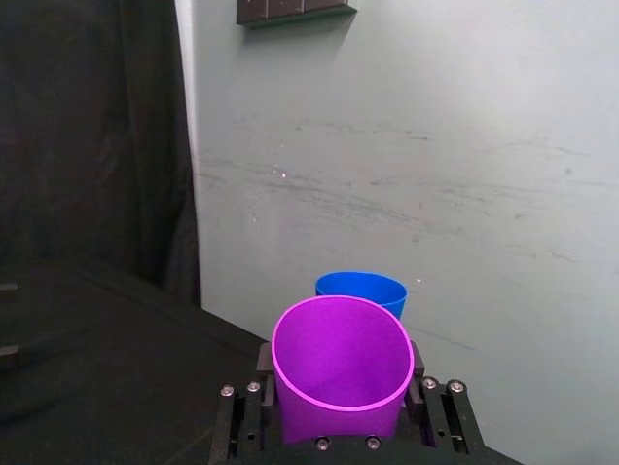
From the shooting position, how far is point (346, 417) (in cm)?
12.1

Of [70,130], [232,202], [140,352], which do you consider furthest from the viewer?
[232,202]

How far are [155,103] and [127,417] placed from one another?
0.719 metres

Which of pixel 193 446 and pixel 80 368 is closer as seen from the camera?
pixel 193 446

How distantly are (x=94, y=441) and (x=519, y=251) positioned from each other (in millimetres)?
565

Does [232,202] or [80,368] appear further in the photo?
[232,202]

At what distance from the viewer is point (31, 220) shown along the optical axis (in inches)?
28.92

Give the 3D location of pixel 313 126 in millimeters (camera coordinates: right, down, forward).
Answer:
(9, -206, 743)

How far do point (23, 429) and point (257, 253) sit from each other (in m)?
0.592

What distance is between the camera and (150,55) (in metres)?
0.848

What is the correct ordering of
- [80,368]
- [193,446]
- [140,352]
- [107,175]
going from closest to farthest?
[193,446] → [80,368] → [140,352] → [107,175]

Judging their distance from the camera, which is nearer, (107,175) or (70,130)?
(70,130)

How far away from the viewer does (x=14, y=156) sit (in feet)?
2.284

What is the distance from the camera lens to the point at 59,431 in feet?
1.135

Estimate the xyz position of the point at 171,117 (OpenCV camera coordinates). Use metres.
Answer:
(-0.330, -0.276, 0.917)

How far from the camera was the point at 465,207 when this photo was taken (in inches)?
23.26

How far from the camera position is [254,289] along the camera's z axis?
3.077 ft

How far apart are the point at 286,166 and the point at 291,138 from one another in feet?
0.188

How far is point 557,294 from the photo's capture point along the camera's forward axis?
53.3 centimetres

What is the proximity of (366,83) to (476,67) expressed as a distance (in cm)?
18.1

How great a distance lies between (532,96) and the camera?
51.1 centimetres

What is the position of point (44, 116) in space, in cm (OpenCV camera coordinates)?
(-50.0, -21.9, 71.7)

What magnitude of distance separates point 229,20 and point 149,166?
0.371 metres
